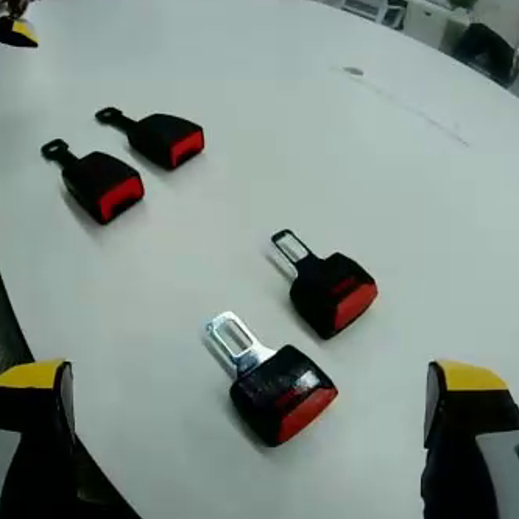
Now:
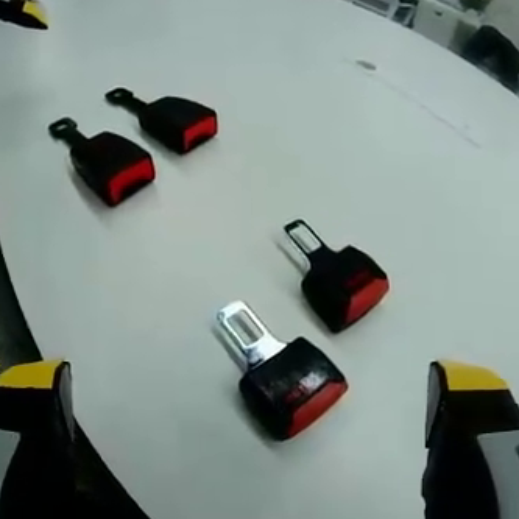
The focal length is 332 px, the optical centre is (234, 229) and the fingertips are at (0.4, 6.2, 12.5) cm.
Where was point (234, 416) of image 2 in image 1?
[227, 423]
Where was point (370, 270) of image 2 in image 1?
[357, 276]
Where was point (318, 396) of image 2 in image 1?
[307, 402]
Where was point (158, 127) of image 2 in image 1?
[146, 144]
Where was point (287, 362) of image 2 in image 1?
[276, 369]
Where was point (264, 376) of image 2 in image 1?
[253, 383]
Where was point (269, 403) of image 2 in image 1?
[259, 410]
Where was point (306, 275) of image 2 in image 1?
[293, 283]
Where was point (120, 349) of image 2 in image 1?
[116, 361]
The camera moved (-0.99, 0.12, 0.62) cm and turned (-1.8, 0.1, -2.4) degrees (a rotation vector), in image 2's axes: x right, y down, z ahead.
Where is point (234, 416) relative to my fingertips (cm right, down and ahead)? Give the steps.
Match in image 1: (227, 423)
Lens distortion: too large to triangulate
Depth by eye: about 17.6 cm
Right of the camera: about 0.0 cm
Down from the camera: about 11.2 cm
Offset = (right, down, depth) - fingertips = (0.0, 11.2, 17.6) - (0.4, 6.2, 12.5) = (-0.4, 5.0, 5.1) cm
Would the fingertips close on that exact spot? no
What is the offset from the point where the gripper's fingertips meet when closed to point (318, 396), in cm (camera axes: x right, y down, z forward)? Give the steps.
Match in image 1: (307, 402)
Lens distortion: too large to triangulate
Depth by eye: about 16.7 cm
Right of the camera: about 4.8 cm
Down from the camera: about 9.5 cm
Offset = (right, down, depth) - fingertips = (4.8, 9.5, 16.7) - (0.4, 6.2, 12.5) = (4.4, 3.3, 4.2) cm
Would the fingertips close on that exact spot? no
